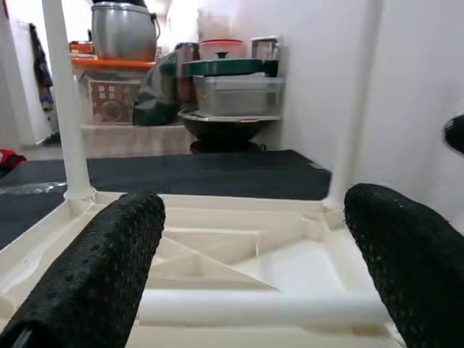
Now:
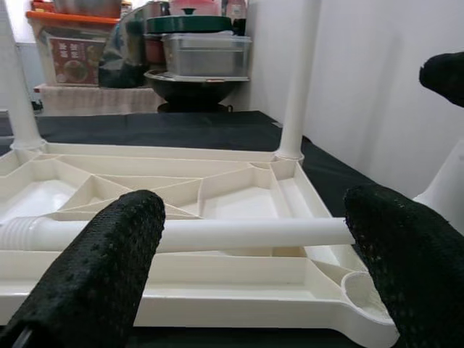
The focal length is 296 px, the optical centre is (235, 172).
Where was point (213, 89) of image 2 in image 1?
[246, 128]
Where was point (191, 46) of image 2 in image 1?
[225, 88]
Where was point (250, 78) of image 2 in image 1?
[282, 117]
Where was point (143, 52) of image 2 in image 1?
[175, 92]
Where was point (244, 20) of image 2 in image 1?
[276, 62]
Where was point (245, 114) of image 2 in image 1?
[280, 154]
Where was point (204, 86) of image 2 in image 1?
[238, 126]
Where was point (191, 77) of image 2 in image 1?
[225, 117]
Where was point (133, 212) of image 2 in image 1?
on the gripper
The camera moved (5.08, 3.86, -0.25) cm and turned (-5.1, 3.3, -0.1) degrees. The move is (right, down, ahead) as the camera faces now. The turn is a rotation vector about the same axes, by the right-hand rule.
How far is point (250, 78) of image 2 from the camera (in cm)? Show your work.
Match in image 1: (282, 117)
Lens distortion: small
Without the rotation = (282, 117) rotated by (5.1, -3.3, 0.1) degrees = (266, 90)
Disparity in x = 266 − 250 = 16 px
Pixels from centre = 266 − 235 = 31 px
Depth = (focal length × move right − pixels from centre × move ahead) ÷ disparity = (296 × 5.08 − 31 × (-0.25)) ÷ 16 = (1503.68 − (-7.75)) ÷ 16 = 1511.43 ÷ 16 = 94.5 cm
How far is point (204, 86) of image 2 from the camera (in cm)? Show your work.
Match in image 1: (238, 126)
Lens distortion: small
Without the rotation = (238, 126) rotated by (5.1, -3.3, 0.1) degrees = (221, 98)
Disparity in x = 221 − 204 = 17 px
Pixels from centre = 221 − 235 = -14 px
Depth = (focal length × move right − pixels from centre × move ahead) ÷ disparity = (296 × 5.08 − (-14) × (-0.25)) ÷ 17 = (1503.68 − 3.5) ÷ 17 = 1500.18 ÷ 17 = 88.2 cm
